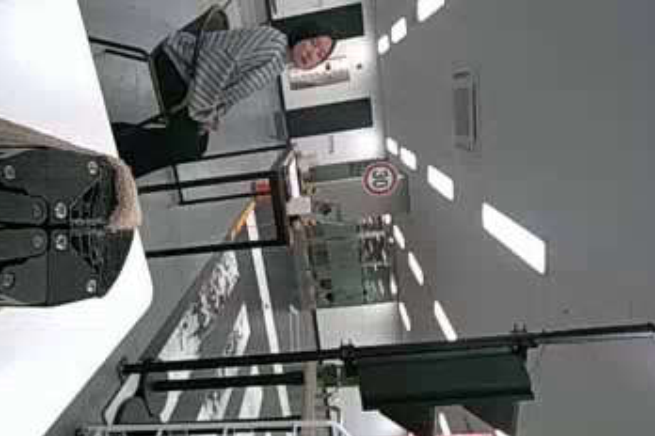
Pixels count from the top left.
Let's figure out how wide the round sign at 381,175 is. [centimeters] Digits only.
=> 48.0
